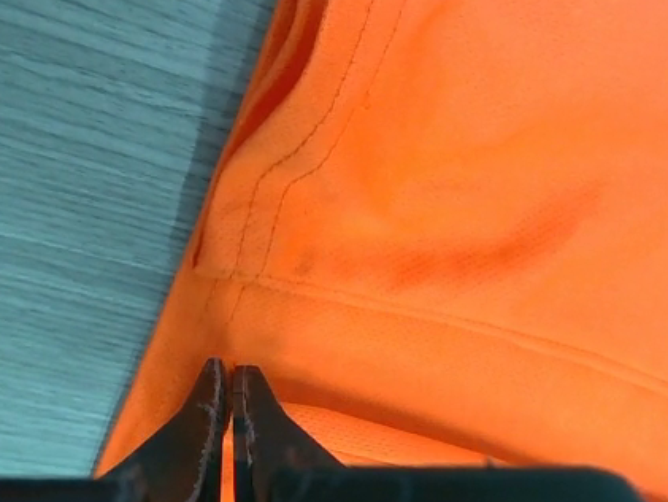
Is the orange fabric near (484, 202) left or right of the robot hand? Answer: Right, no doubt.
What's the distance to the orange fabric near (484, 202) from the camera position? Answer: It's 15.7 centimeters away.
